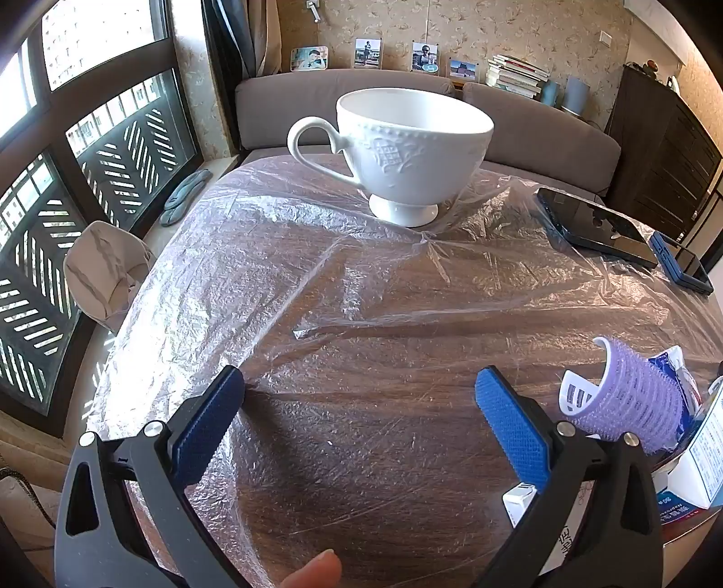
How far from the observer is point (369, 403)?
0.106 m

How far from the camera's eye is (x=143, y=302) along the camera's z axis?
0.435 feet

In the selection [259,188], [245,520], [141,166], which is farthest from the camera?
[141,166]

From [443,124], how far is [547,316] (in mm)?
132

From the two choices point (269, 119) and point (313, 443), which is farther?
point (269, 119)

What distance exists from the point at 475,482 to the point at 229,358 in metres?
0.118

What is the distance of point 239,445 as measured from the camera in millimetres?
93

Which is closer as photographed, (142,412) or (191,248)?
(142,412)

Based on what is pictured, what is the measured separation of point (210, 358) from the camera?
115 mm

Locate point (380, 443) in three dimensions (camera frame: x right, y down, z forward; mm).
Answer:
(7, 57, 96)

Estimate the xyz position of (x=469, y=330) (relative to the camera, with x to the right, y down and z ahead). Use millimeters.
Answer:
(51, 17, 125)

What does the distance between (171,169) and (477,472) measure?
1.403m

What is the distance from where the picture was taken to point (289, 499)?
0.081 meters

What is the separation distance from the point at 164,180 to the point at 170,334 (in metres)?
1.242

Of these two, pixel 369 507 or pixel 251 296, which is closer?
pixel 369 507

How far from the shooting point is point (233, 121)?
970 mm

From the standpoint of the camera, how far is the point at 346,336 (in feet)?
0.404

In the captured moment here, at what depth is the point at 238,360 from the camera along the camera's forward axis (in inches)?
4.52

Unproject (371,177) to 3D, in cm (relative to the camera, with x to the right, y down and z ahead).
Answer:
(0.5, -5.8, 13.1)

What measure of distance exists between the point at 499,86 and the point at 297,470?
144.2 cm

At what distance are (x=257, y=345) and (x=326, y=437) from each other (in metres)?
0.051

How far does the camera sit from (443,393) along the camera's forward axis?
108mm

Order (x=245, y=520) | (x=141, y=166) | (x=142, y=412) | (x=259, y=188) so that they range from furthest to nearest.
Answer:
(x=141, y=166) → (x=259, y=188) → (x=142, y=412) → (x=245, y=520)
